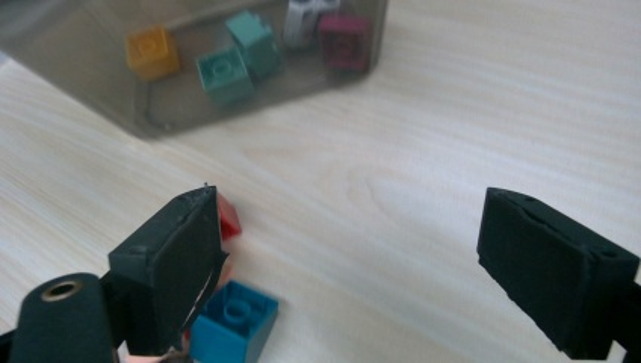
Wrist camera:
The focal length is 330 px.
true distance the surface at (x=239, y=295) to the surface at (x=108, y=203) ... 123 millimetres.
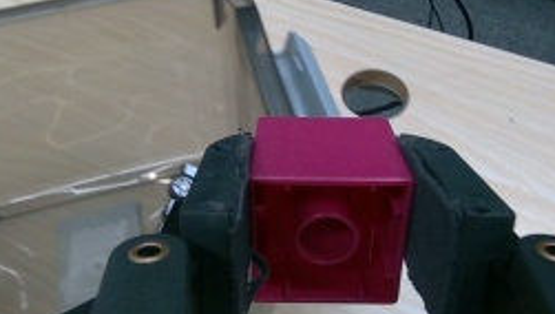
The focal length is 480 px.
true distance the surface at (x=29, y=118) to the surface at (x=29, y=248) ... 82 millimetres.
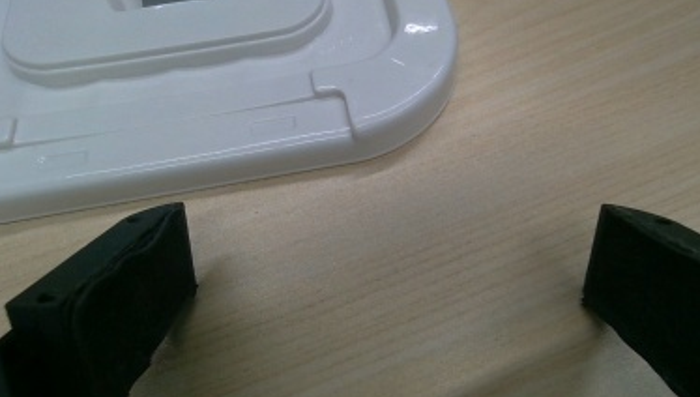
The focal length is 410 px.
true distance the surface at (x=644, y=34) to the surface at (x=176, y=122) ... 152 millimetres.
